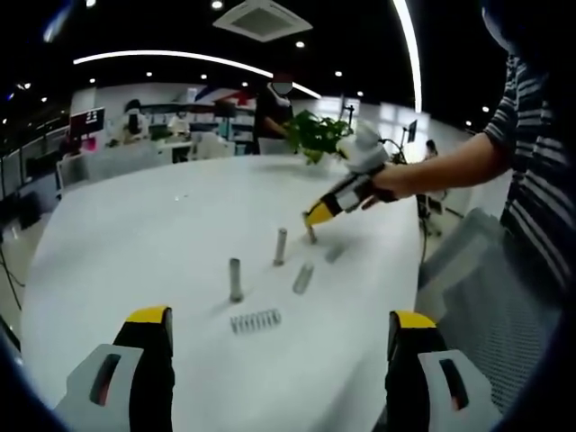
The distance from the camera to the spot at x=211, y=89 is 3.9 m.
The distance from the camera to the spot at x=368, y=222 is 0.5 m.
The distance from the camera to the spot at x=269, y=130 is 1.4 m.
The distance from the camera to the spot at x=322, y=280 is 0.3 m.
